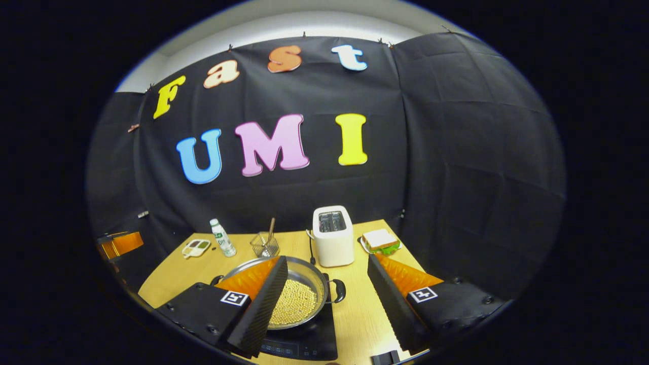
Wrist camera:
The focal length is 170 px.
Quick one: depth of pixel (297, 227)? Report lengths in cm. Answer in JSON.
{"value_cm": 95.8}

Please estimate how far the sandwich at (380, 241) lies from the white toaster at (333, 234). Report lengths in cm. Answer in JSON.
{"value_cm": 19.8}

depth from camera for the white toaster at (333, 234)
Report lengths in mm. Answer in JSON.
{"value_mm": 468}

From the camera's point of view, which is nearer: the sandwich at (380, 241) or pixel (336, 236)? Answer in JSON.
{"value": "pixel (336, 236)"}

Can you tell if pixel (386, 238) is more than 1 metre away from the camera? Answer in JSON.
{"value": false}

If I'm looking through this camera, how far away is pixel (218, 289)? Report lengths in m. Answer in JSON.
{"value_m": 0.061}

